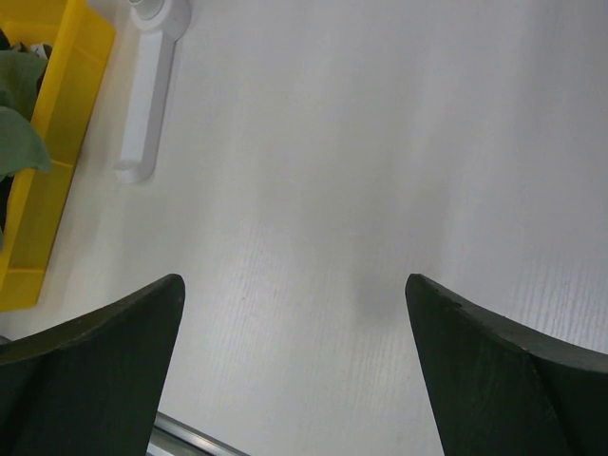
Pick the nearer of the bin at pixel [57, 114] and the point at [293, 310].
point at [293, 310]
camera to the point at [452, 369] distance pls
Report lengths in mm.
106
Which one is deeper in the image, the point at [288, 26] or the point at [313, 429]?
point at [288, 26]
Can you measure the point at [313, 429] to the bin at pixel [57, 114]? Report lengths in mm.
404
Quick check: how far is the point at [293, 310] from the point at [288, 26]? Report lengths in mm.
262
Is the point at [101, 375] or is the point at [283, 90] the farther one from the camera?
point at [283, 90]
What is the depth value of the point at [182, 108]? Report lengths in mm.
385
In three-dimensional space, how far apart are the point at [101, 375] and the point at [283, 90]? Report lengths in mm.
305
